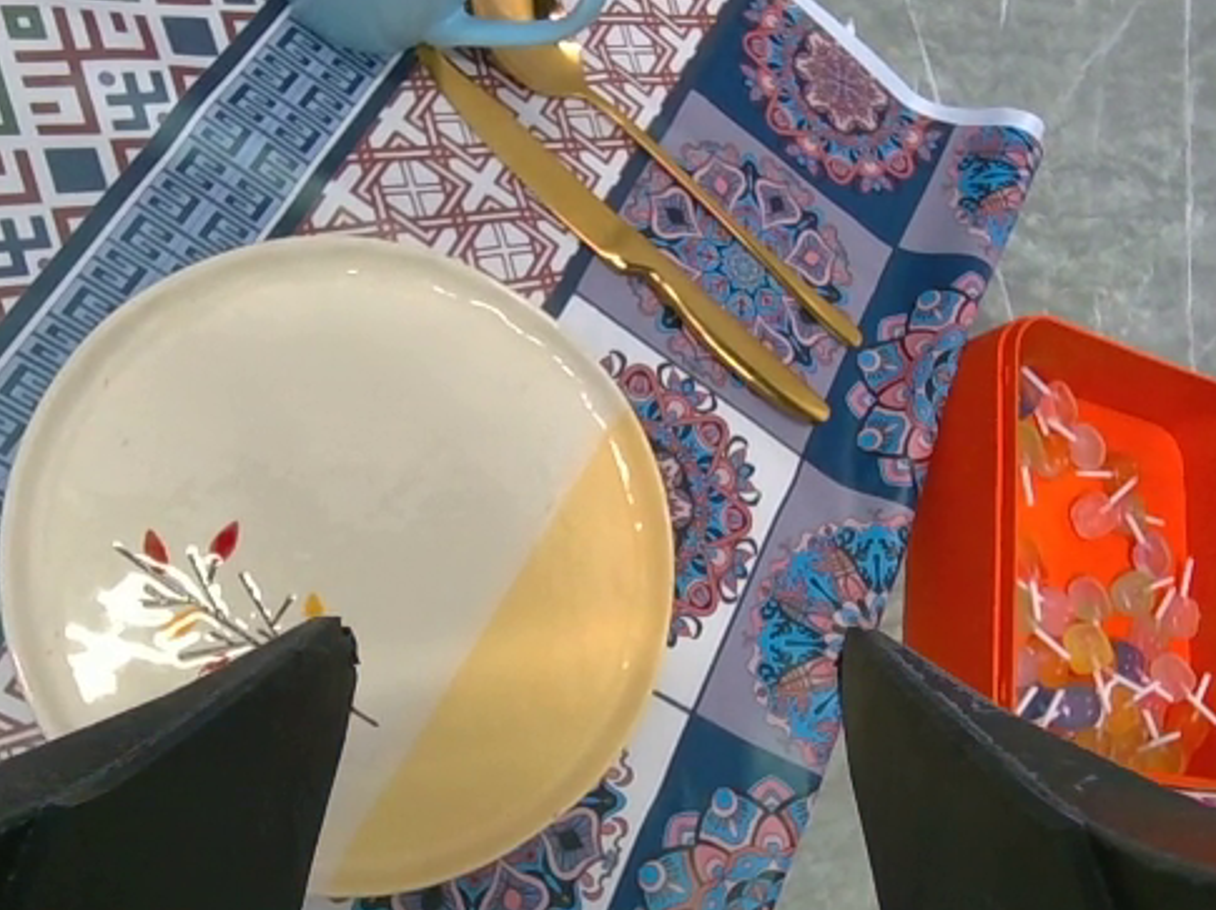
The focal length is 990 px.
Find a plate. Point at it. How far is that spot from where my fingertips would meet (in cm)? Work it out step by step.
Where the fingertips would meet: at (594, 649), depth ~ 14.9 cm
Plate: at (344, 427), depth ~ 31.6 cm
Forward = object depth - fingertip depth = 31.6 - 14.9 = 16.7 cm
Right of the fingertips ~ -8.7 cm
Down from the fingertips ~ -5.2 cm
Total distance = sqrt(forward**2 + right**2 + down**2) = sqrt(16.7**2 + (-8.7)**2 + (-5.2)**2) = 19.5 cm
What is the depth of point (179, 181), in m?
0.312
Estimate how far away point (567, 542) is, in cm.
34.4
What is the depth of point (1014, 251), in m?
0.483
